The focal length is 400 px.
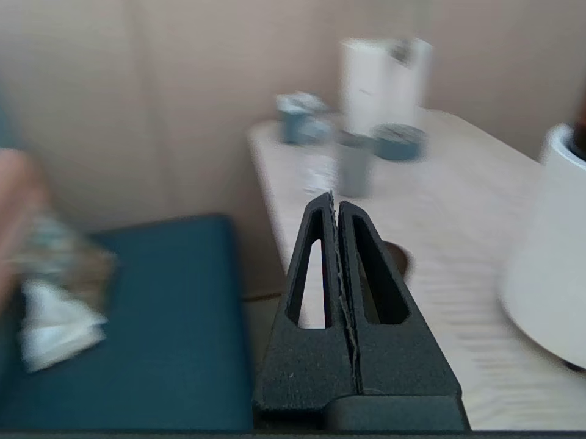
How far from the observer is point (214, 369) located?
0.802 meters

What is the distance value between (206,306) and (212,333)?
0.090 meters

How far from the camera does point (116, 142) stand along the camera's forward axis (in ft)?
3.871

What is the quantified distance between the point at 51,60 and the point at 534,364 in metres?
1.211

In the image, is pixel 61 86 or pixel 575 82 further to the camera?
pixel 575 82

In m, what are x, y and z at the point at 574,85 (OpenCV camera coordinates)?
(1.056, -0.504, 1.485)

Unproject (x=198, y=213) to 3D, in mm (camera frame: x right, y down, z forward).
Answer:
(-330, -21, 1379)

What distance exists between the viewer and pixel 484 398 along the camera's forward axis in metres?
0.437

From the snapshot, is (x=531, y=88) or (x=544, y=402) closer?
(x=544, y=402)

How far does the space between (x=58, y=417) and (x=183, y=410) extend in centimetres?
22.9

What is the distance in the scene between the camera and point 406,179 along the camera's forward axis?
885 millimetres

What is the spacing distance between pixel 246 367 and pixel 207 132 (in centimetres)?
73.5

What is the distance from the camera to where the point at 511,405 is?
429 millimetres

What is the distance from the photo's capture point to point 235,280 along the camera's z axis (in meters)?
1.064

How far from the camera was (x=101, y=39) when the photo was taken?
1.028 metres

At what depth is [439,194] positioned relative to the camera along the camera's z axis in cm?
82.2

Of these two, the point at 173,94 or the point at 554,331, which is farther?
the point at 173,94
